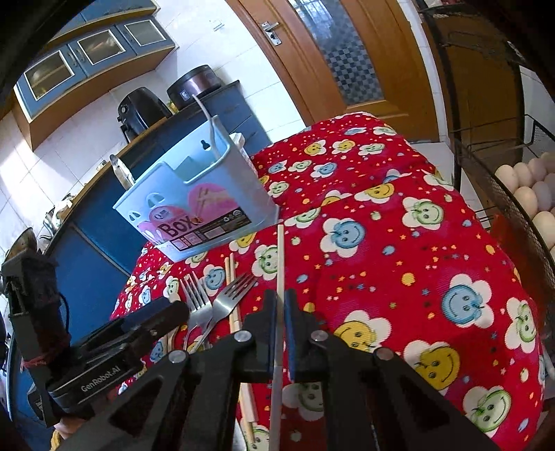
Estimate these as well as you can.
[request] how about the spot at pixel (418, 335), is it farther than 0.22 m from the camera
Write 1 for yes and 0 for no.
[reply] 0
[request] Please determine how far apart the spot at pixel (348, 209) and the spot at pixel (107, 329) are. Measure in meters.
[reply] 0.261
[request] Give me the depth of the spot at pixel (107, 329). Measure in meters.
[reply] 0.144
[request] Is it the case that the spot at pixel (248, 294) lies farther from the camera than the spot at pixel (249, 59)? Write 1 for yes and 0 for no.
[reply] 0
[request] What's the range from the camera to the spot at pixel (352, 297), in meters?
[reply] 0.138
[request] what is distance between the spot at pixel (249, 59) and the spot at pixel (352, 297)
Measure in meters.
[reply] 1.444
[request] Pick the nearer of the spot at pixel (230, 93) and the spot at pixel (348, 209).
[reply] spot at pixel (348, 209)
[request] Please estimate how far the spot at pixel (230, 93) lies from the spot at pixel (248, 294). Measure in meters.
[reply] 1.329
